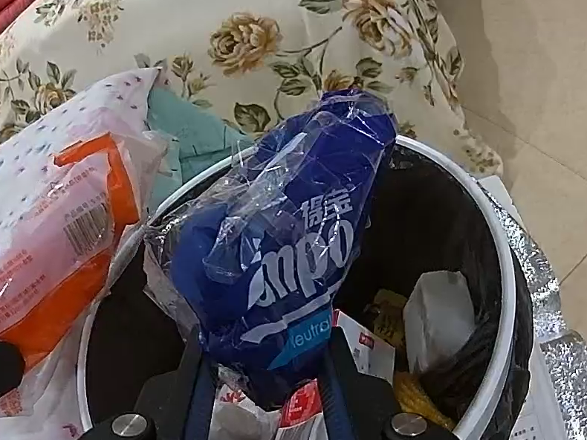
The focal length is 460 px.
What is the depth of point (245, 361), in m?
0.097
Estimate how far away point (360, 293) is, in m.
0.315
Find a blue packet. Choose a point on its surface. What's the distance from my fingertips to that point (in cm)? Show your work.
Where the fingertips would meet: pixel (265, 346), depth ≈ 12.9 cm
Blue packet: pixel (266, 248), depth ≈ 10.0 cm
Forward = object depth - fingertip depth = 10.0 - 12.9 = -2.9 cm
Right of the fingertips ≈ 0.0 cm
Down from the fingertips ≈ -3.0 cm
Total distance = sqrt(forward^2 + right^2 + down^2) = sqrt((-2.9)^2 + 0.0^2 + (-3.0)^2) = 4.2 cm
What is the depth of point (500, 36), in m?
0.988
